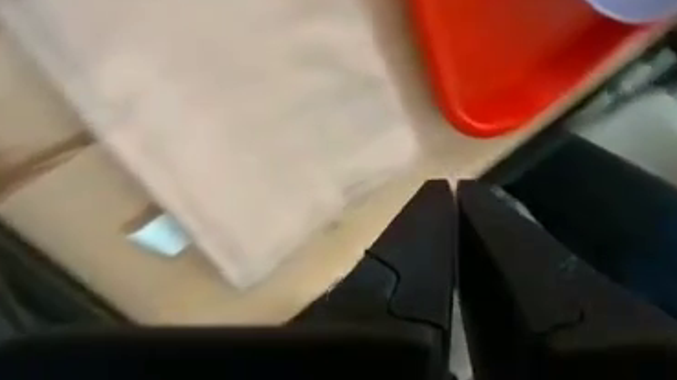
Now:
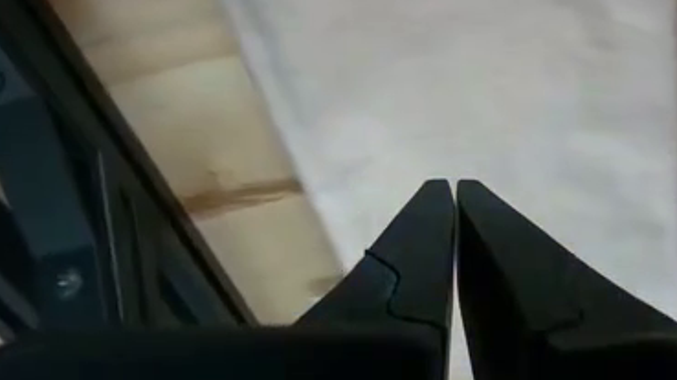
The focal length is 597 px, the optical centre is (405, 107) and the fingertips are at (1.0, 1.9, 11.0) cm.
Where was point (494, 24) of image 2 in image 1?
out of view
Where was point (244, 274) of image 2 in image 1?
[58, 240]
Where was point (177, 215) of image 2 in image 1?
out of view
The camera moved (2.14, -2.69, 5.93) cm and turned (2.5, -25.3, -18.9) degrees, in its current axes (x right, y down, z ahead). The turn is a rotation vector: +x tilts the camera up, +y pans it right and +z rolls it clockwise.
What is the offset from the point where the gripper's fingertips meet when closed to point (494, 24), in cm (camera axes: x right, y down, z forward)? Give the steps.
In image 1: out of view, so can't triangulate
Depth by eye ≈ 17.3 cm
Right of the camera = (x - centre x) * depth / focal length = (494 - 405) * 17.3 / 597 = 2.6 cm
Down from the camera = (y - centre y) * depth / focal length = (24 - 107) * 17.3 / 597 = -2.4 cm
From the fingertips = (right, down, depth) - fingertips = (2.6, -2.4, 17.3) - (1.0, 1.9, 11.0) = (1.6, -4.3, 6.3) cm
Would the fingertips close on that exact spot? no
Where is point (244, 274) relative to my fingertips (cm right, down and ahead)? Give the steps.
In image 1: (58, 240)
Lens distortion: small
With the camera's turn undone = (58, 240) rotated by (-2.5, 25.3, 18.9) degrees = (325, 183)
Shift in y = 183 - 274 = -91 px
Pixels from centre = 183 - 107 = 76 px
Depth = (focal length * move down - pixels from centre * move ahead) / shift = (597 * (-2.69) - 76 * 5.93) / (-91) = (-1605.93 - 450.68) / (-91) = -2056.61 / (-91) = 22.6 cm
Right of the camera = (x - centre x) * depth / focal length = (244 - 405) * 22.6 / 597 = -6.1 cm
Down from the camera = (y - centre y) * depth / focal length = (274 - 107) * 22.6 / 597 = 6.3 cm
From the fingertips = (right, down, depth) - fingertips = (-6.1, 6.3, 22.6) - (1.0, 1.9, 11.0) = (-7.1, 4.4, 11.6) cm
Would the fingertips close on that exact spot? no
